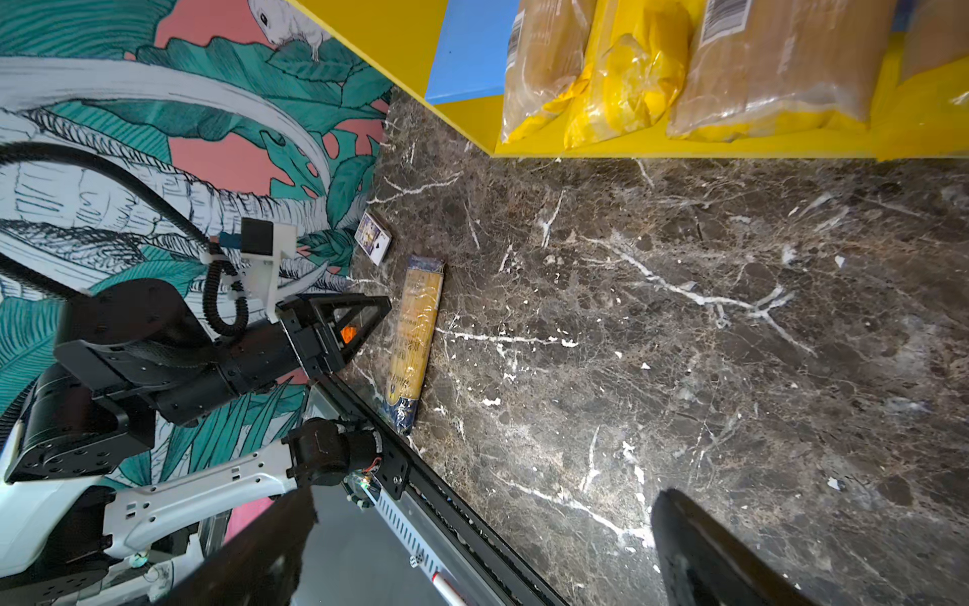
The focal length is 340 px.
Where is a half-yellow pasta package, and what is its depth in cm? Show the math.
Location: (627, 87)
Edge pixels: (585, 66), (682, 87)
Apparent span = sqrt((682 - 585)**2 + (87 - 66)**2) = 99 px
Physical span ~ 6.4 cm
Distance = focal length * physical span / apparent span = 340 * 6.4 / 99 = 22.0 cm
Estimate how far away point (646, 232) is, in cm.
35.9
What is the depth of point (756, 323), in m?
0.292
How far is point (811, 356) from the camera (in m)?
0.268
